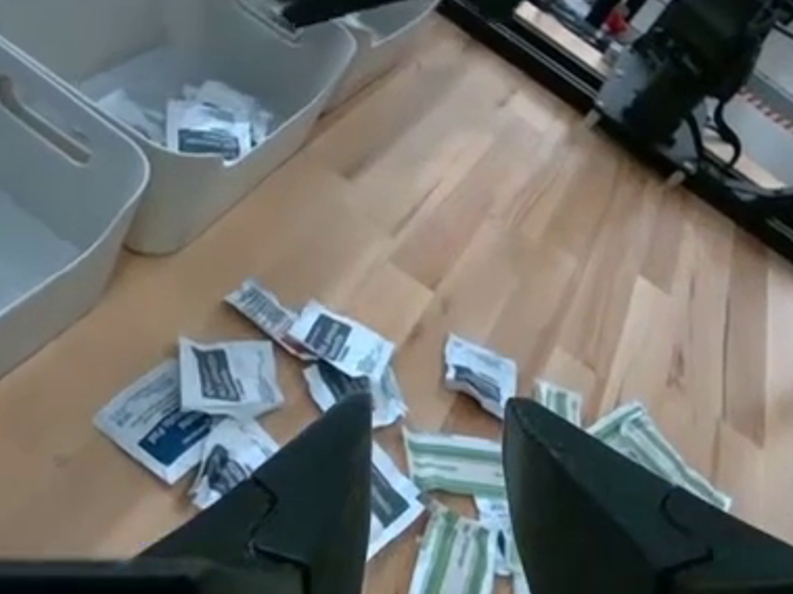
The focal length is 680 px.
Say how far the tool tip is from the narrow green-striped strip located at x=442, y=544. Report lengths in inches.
9.4 in
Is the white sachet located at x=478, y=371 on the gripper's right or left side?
right
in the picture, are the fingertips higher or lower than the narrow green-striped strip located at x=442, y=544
higher
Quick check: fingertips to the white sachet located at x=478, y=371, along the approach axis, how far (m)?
0.285 m
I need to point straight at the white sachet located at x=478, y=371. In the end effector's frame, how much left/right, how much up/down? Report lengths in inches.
1.8 in to the right and 4.5 in down
